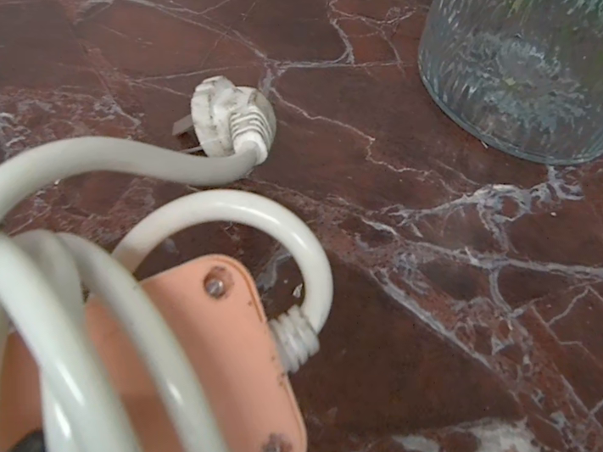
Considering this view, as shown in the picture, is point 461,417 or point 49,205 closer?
point 461,417

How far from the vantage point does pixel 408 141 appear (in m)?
0.284

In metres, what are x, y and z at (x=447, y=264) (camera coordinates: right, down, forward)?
(0.062, 0.014, 0.242)

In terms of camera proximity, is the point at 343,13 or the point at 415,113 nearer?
the point at 415,113

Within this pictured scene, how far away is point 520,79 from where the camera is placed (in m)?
0.269

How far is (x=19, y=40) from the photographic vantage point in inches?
10.90

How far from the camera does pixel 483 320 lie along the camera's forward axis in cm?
22.9

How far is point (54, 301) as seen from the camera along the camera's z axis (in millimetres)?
100

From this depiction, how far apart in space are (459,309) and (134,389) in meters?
0.144

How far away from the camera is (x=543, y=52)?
25.5 cm

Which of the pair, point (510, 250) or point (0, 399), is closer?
point (0, 399)

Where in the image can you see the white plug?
(227, 125)

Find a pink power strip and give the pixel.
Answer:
(242, 365)

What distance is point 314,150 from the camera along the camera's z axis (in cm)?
26.8

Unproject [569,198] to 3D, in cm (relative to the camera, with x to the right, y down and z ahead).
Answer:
(13.6, -1.4, 28.1)

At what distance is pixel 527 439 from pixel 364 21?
0.239 m

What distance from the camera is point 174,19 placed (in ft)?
1.011

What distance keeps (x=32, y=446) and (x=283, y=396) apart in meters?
0.049

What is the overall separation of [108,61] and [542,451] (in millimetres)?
241
